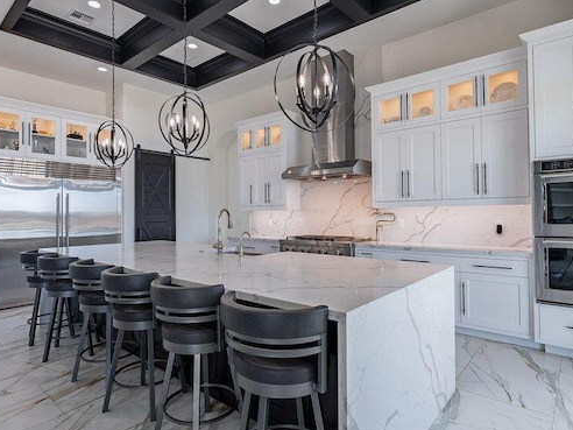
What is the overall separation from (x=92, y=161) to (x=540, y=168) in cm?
577

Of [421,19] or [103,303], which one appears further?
[421,19]

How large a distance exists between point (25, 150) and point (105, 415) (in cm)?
424

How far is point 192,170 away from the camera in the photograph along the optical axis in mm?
7212

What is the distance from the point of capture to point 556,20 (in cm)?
356

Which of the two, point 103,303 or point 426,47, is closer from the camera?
point 103,303

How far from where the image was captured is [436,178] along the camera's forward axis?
4012 millimetres

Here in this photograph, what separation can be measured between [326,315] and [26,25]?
4.90 metres

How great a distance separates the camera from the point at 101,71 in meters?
5.40

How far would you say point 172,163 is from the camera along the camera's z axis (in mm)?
6833

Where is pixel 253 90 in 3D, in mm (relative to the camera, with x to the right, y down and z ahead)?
(-597, -2234, 6446)

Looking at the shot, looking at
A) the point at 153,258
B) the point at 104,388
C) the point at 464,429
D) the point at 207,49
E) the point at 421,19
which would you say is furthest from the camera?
the point at 207,49

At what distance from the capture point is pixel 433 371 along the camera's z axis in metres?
2.12

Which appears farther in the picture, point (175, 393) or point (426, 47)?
point (426, 47)

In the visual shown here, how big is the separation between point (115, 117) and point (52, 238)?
226 centimetres

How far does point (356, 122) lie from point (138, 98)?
378cm

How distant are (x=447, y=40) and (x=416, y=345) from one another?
3799 millimetres

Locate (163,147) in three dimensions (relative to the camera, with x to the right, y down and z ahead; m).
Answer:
(-2.27, -1.25, 6.63)

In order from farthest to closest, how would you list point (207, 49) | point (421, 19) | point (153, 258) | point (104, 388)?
point (207, 49), point (421, 19), point (153, 258), point (104, 388)

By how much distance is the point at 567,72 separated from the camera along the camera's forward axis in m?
3.04

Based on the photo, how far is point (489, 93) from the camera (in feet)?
11.9

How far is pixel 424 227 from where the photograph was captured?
4446 mm

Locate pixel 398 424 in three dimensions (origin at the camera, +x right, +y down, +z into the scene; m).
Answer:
(0.54, 1.00, 1.75)
